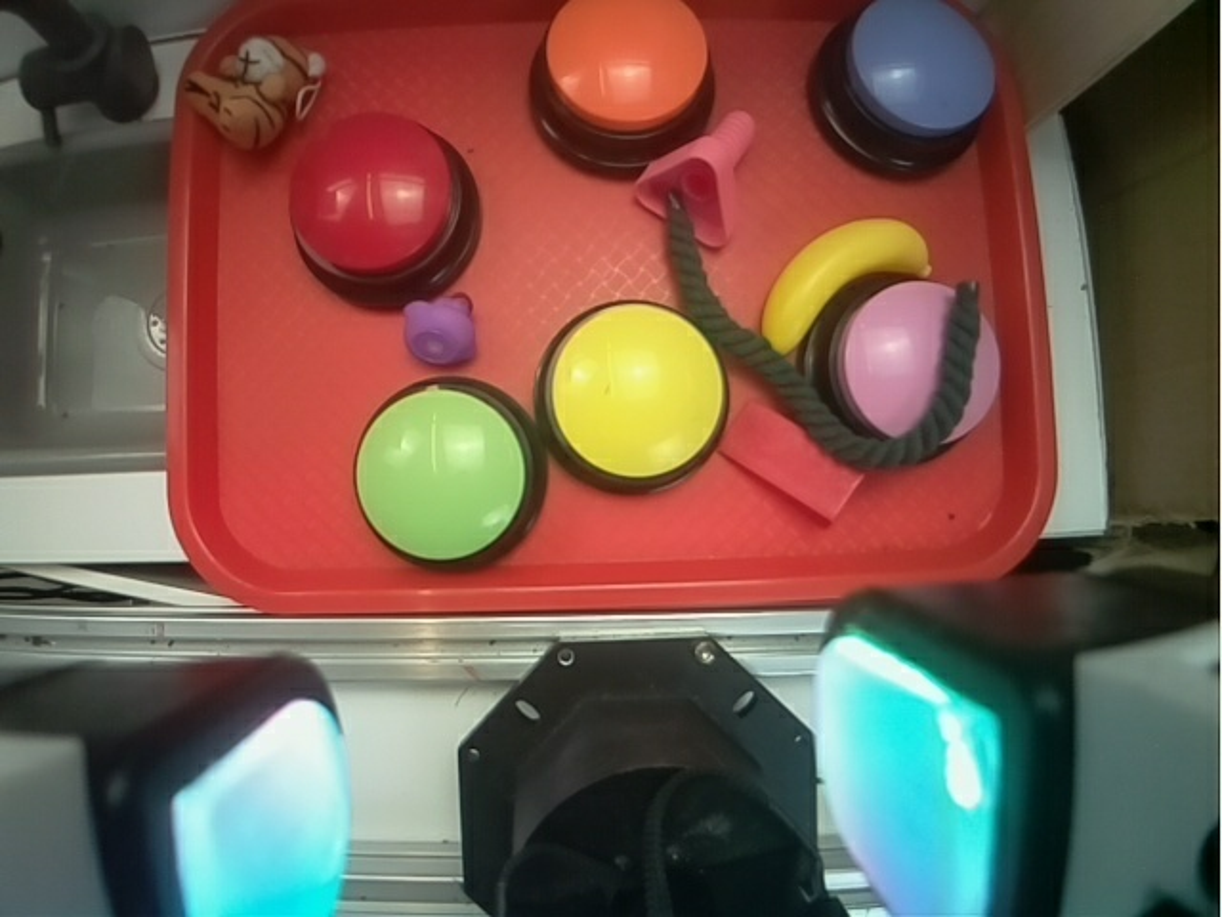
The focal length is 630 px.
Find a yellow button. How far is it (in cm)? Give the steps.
Pixel: (632, 392)
Opposite edges: (544, 440), (716, 354)
Apparent size = sqrt((716 - 544)^2 + (440 - 354)^2) = 192 px
Real size ≈ 8.2 cm
Distance from the camera = focal length * real size / apparent size = 630 * 8.2 / 192 = 26.9 cm
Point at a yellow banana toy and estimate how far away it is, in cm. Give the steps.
Pixel: (841, 268)
Opposite edges: (762, 320), (916, 230)
Apparent size = sqrt((916 - 762)^2 + (320 - 230)^2) = 178 px
Real size ≈ 8.0 cm
Distance from the camera = focal length * real size / apparent size = 630 * 8.0 / 178 = 28.3 cm
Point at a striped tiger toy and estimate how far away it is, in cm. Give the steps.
Pixel: (252, 86)
Opposite edges: (232, 54), (291, 122)
Apparent size = sqrt((291 - 232)^2 + (122 - 54)^2) = 90 px
Real size ≈ 3.7 cm
Distance from the camera = focal length * real size / apparent size = 630 * 3.7 / 90 = 25.9 cm
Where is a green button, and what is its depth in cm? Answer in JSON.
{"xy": [445, 470], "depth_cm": 25.4}
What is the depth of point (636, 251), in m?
0.292
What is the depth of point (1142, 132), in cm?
26.0
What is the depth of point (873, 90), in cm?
27.0
